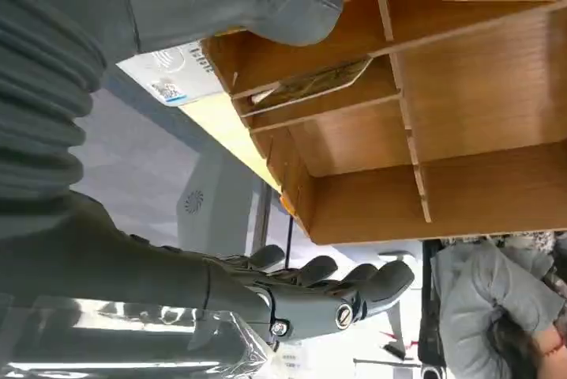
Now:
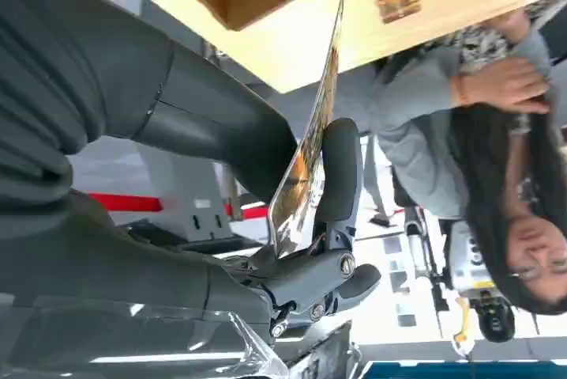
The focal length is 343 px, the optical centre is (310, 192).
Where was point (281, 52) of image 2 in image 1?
hidden
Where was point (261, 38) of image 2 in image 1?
hidden
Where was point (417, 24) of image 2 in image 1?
hidden
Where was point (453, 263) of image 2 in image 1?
out of view
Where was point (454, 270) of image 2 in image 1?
out of view
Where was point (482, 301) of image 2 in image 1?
out of view
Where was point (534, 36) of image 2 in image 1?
out of view
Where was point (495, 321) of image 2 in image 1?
out of view
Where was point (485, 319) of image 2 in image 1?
out of view
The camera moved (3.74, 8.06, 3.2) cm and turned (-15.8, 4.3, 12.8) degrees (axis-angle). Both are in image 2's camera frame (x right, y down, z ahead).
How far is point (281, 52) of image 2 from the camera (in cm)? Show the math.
Match in image 1: hidden, so can't triangulate
Depth by eye ≈ 52.8 cm
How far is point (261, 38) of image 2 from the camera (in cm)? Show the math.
Match in image 1: hidden, so can't triangulate
Depth by eye ≈ 48.3 cm
